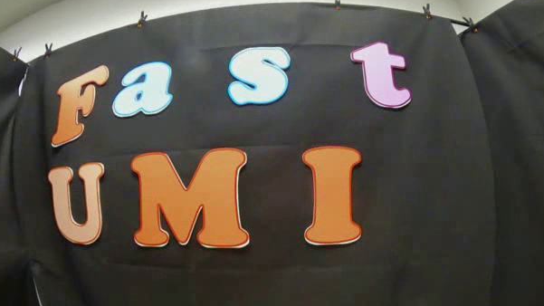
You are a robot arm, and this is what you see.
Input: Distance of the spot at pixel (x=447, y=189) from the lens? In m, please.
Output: 0.758
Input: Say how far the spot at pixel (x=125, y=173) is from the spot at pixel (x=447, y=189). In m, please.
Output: 0.997
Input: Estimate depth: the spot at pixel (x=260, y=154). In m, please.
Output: 0.810
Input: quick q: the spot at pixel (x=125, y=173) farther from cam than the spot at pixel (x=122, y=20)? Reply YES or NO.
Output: NO
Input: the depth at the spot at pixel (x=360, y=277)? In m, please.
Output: 0.718
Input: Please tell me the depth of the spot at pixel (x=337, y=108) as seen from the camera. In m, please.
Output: 0.833
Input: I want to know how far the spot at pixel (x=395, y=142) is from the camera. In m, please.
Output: 0.802
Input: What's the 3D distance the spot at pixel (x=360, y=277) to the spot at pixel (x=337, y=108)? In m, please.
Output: 0.565
